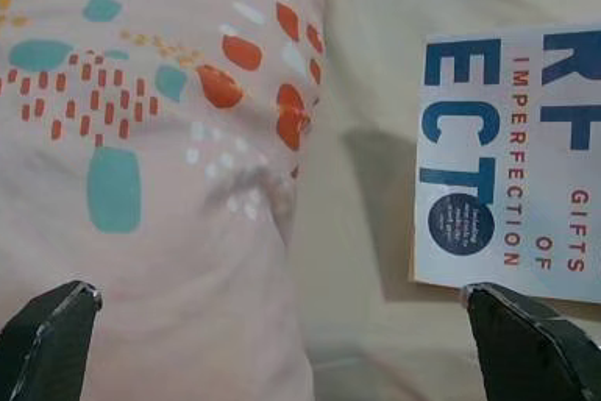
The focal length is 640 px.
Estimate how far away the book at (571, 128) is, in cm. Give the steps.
Real size ≈ 14.5 cm
Edges: (571, 27), (571, 298)
Apparent size = 298 − 27 = 271 px
Depth = focal length × real size ÷ apparent size = 640 × 14.5 ÷ 271 = 34.2 cm
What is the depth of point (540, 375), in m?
0.087
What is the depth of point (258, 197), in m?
0.303
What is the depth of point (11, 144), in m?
0.265
